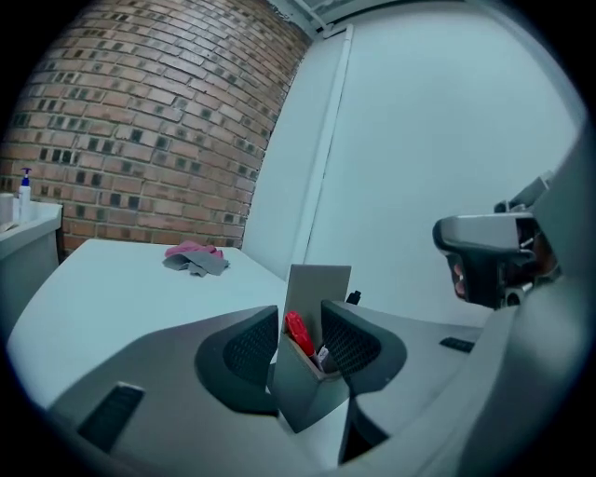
The camera is separated from the spot at pixel (429, 239) by 24 cm.
Comparing the spot at pixel (220, 242) with the spot at pixel (427, 231), the nearer to the camera is the spot at pixel (427, 231).
For the spot at pixel (234, 114) versus the spot at pixel (361, 206), the deeper object is the spot at pixel (234, 114).
Comparing how far the spot at pixel (420, 223) and the spot at pixel (250, 237) are from the camera, the nearer is the spot at pixel (420, 223).
The segment joining the spot at pixel (234, 114) and the spot at pixel (420, 223) has a length of 84 cm.
The Euclidean distance from the spot at pixel (427, 231) to the spot at pixel (361, 206) measures 17 cm.
